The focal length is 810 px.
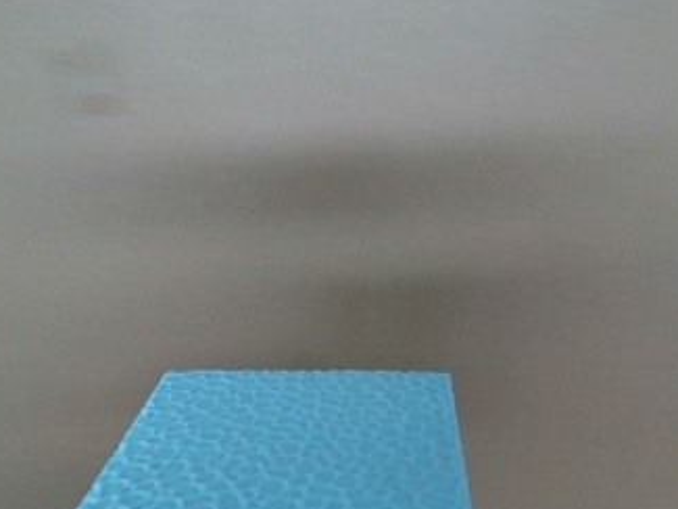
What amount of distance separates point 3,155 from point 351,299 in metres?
0.162

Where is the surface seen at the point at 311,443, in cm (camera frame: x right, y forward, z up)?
(-0.5, 14.7, -3.5)

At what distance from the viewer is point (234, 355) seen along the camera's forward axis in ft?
1.204

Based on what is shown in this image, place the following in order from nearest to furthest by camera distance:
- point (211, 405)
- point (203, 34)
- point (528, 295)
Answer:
1. point (211, 405)
2. point (203, 34)
3. point (528, 295)

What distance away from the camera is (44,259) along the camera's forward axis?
358mm

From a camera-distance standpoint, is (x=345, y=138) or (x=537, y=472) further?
(x=537, y=472)

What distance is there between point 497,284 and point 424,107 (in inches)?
3.30

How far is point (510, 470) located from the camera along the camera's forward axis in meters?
0.378

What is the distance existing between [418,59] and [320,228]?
81mm

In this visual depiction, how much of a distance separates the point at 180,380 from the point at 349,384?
3.8 cm

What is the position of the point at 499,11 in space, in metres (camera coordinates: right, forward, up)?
(0.065, 0.331, 0.098)

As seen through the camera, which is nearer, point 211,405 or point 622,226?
point 211,405

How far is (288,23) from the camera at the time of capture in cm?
33.3

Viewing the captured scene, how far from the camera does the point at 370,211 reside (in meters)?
0.351

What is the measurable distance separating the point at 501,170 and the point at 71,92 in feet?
0.600

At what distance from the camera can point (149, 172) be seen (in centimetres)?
34.8

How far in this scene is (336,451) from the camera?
0.144 meters

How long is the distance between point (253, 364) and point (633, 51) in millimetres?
210

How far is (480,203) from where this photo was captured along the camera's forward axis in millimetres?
349

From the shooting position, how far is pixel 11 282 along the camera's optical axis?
1.183 ft

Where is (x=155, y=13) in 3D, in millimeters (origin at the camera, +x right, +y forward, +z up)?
(-74, 333, 97)

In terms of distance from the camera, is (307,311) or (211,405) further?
(307,311)

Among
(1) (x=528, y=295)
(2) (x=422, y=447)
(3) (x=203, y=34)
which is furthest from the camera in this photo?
(1) (x=528, y=295)
